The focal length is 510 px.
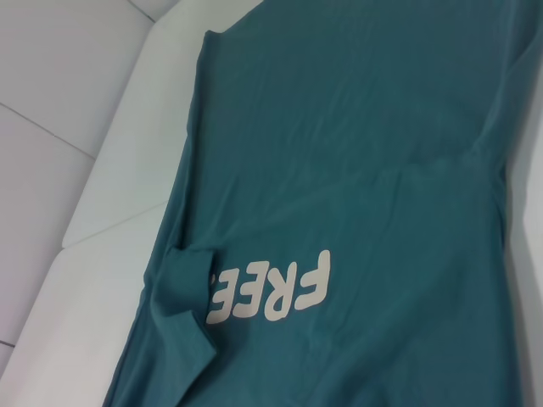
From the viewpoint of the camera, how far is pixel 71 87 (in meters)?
1.044

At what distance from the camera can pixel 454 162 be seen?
1.160ft

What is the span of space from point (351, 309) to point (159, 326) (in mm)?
221

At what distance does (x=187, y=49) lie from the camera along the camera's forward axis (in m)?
0.944

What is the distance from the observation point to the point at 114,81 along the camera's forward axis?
1114 millimetres

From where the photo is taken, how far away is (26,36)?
0.999 meters

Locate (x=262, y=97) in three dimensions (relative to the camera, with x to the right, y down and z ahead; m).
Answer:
(-0.017, -0.131, 0.628)

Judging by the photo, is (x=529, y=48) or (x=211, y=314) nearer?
(x=529, y=48)

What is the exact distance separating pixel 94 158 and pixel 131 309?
521 millimetres

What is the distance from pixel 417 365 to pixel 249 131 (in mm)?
379

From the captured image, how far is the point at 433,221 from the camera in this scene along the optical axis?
34.1 centimetres

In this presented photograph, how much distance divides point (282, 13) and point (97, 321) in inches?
18.74

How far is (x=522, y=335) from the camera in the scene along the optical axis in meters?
0.270

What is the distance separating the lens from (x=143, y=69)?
43.28 inches

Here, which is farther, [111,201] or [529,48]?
[111,201]

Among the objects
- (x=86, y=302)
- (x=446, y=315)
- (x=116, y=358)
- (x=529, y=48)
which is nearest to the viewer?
(x=446, y=315)

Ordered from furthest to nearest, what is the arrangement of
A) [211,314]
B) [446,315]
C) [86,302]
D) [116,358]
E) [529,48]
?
[86,302], [116,358], [211,314], [529,48], [446,315]

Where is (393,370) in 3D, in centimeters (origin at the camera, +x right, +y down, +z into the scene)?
(6.9, 9.8, 30.5)

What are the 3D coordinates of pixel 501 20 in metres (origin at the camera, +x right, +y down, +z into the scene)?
(0.169, -0.139, 0.391)

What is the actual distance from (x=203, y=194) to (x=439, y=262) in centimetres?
35.2

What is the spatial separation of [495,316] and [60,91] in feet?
3.163

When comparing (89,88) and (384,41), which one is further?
(89,88)

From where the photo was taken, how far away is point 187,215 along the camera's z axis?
2.022 ft
